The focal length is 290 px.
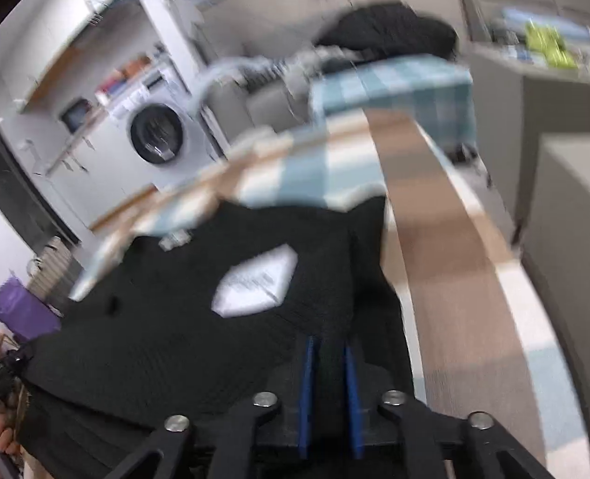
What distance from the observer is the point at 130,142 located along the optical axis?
1.90 meters

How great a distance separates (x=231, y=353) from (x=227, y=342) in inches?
0.43

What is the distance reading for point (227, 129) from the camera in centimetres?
172.1

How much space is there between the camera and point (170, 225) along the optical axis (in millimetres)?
453

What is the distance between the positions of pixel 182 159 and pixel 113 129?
718 mm

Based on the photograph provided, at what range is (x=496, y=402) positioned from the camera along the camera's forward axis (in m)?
0.11

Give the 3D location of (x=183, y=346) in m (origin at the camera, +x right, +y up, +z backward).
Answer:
(-0.098, -0.088, -0.217)

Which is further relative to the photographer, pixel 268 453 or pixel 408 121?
pixel 408 121

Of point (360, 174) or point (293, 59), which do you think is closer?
point (360, 174)

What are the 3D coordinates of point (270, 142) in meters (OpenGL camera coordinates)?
(-0.051, 0.193, -0.541)

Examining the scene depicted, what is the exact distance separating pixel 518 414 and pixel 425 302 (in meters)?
0.10

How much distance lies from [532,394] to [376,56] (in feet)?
5.62

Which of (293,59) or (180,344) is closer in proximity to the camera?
(180,344)

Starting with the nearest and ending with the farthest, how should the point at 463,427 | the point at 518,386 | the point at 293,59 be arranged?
the point at 463,427 → the point at 518,386 → the point at 293,59

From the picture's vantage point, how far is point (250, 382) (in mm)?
168

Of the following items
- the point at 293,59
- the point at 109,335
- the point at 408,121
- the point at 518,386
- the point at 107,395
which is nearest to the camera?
the point at 518,386

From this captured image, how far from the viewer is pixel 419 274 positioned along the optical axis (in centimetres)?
19.8

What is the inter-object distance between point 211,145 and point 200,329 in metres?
2.06

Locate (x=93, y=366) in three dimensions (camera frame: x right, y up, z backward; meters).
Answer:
(-0.249, -0.139, -0.253)

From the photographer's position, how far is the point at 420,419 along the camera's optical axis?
6.0cm

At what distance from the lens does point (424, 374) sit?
5.67 inches

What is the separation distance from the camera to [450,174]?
26.9 centimetres
